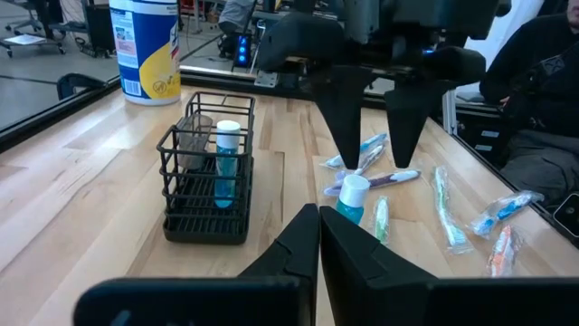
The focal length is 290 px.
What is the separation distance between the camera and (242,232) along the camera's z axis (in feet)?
1.032

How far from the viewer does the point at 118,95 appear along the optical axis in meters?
0.621

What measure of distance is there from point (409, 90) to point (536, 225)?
0.331 m

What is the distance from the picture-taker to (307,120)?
64.0cm

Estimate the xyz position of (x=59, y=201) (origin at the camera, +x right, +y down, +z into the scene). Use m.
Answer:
(-0.268, 0.041, 0.333)

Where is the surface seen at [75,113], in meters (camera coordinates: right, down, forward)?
(-0.390, -0.095, 0.522)

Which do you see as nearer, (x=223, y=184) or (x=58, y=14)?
(x=223, y=184)

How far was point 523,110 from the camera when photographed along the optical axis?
79.8 centimetres

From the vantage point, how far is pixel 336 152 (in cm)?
52.9

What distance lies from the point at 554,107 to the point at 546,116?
27 millimetres

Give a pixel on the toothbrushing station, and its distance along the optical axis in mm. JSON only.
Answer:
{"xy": [206, 186], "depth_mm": 374}

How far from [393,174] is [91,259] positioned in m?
0.409

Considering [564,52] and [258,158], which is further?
[564,52]

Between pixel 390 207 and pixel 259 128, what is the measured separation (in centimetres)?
29.7

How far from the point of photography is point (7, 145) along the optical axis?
403mm

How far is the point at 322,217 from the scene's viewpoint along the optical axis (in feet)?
0.311

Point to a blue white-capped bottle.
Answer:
(223,163)

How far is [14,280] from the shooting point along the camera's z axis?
0.818 feet

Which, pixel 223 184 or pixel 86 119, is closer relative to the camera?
pixel 223 184
